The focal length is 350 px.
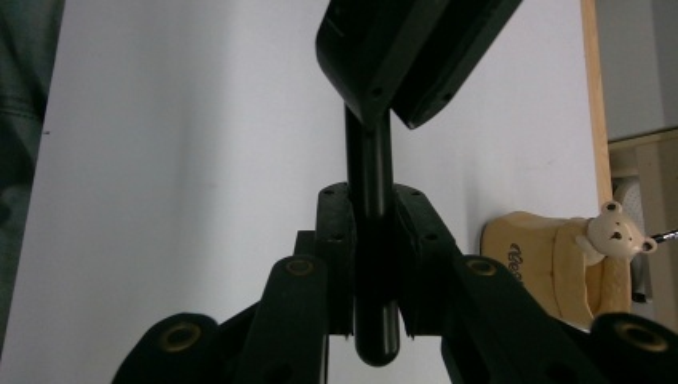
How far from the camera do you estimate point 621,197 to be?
5.396 ft

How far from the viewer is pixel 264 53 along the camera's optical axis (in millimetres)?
207

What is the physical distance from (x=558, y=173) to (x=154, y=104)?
37.8cm

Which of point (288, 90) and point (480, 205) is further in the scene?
point (480, 205)

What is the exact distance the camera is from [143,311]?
0.158 meters

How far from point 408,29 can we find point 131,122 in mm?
151

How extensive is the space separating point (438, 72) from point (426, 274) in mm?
46

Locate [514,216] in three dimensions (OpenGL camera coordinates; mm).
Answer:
(140, -20, -275)

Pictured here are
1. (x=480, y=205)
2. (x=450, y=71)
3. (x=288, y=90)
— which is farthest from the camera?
(x=480, y=205)

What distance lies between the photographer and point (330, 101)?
0.227 metres

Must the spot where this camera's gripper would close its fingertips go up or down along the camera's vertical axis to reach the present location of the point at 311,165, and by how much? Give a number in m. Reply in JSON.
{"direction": "up", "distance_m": 0.023}

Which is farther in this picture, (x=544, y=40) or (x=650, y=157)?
(x=650, y=157)

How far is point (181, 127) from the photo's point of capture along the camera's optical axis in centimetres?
17.7

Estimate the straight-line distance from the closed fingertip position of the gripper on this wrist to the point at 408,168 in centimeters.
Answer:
15.1

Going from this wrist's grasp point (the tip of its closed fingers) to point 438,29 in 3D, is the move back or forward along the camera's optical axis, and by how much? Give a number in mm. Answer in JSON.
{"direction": "back", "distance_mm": 33}

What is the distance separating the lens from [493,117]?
31.7cm

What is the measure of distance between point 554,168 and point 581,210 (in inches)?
2.52

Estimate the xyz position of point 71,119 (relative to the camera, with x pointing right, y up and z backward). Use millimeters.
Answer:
(-119, 32, -154)

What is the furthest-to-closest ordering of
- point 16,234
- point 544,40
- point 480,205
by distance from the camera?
1. point 544,40
2. point 480,205
3. point 16,234

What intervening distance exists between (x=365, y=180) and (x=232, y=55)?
0.155m

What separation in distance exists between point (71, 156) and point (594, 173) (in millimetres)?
489

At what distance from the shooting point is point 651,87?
1172 mm

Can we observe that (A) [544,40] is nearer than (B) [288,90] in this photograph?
No

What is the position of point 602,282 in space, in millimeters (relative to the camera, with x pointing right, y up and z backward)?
(198, -68, -258)

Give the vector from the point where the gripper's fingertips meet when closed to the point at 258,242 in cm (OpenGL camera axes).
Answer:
(-5.2, -2.1, -7.8)

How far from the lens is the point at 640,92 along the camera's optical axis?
1.196 m

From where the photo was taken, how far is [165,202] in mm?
169
